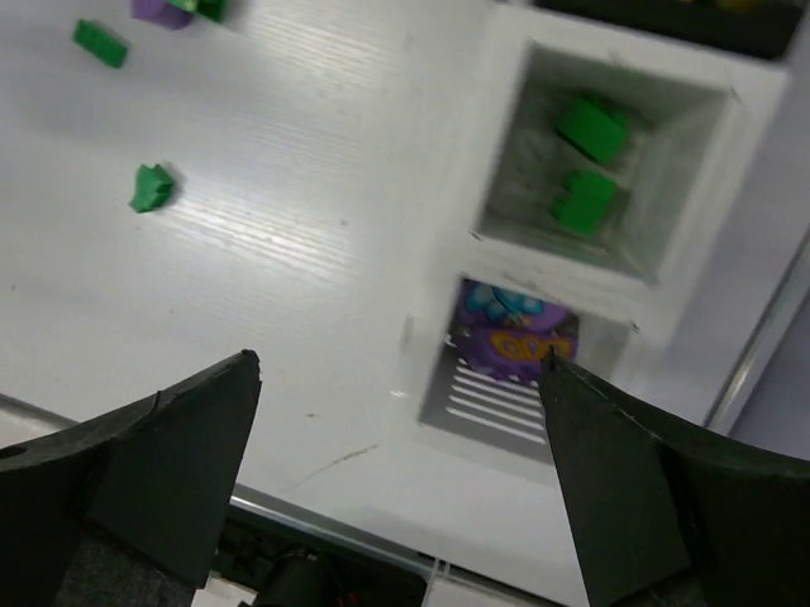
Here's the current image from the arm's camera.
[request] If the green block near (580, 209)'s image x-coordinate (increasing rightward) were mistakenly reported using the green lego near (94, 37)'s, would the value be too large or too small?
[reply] too small
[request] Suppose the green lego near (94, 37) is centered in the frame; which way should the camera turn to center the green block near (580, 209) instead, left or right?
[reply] right
